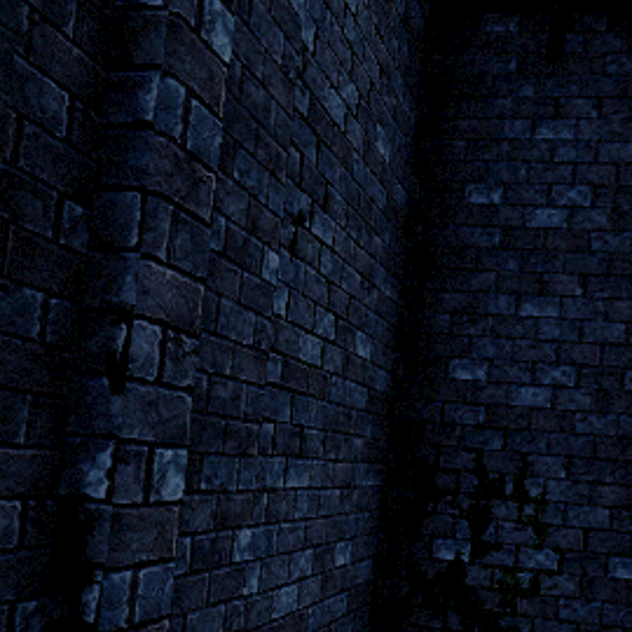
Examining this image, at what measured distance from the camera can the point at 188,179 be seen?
3438 millimetres

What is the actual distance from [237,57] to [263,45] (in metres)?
0.30

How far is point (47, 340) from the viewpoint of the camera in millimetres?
3095

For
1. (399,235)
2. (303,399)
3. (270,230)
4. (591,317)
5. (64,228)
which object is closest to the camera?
(64,228)

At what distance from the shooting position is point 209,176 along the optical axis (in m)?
3.59

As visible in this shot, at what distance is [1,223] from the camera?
291cm

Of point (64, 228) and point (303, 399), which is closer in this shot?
point (64, 228)

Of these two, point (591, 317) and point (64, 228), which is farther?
point (591, 317)

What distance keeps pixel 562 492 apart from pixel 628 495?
541 millimetres

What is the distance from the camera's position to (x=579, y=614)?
555 cm

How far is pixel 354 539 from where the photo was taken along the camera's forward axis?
5.65 metres

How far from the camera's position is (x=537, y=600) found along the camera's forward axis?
5.71 meters

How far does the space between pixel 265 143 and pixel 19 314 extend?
5.65 feet

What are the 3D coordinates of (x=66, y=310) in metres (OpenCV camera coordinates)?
(-0.90, 0.01, 3.19)

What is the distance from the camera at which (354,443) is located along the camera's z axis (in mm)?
5591

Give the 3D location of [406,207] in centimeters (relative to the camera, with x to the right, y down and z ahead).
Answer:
(82, -91, 663)

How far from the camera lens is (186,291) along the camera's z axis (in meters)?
3.42

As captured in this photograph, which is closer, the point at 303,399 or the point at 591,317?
the point at 303,399

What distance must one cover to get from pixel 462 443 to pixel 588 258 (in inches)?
75.2

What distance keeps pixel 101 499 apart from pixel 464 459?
12.4 feet

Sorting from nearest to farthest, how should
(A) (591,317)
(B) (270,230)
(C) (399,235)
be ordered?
(B) (270,230) → (A) (591,317) → (C) (399,235)

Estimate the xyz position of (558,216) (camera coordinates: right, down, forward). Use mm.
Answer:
(2097, -854, 6340)

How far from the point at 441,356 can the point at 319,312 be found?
190 centimetres
